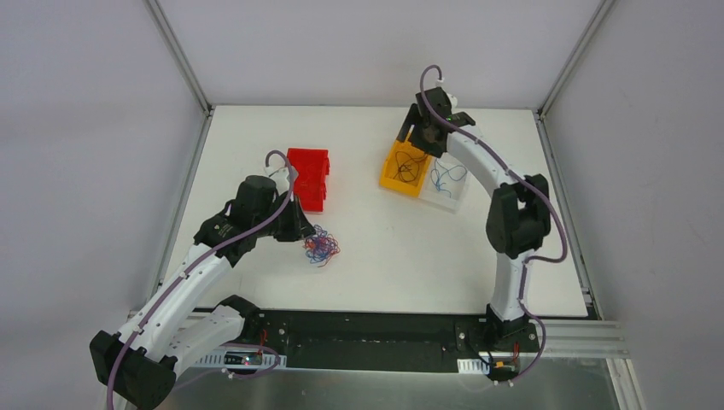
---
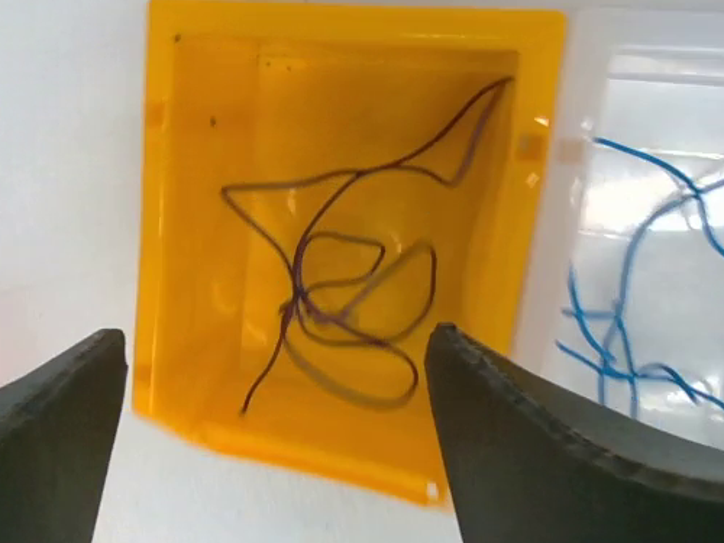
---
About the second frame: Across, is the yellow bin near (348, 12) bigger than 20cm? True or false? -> False
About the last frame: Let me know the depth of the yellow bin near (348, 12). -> 17.7cm
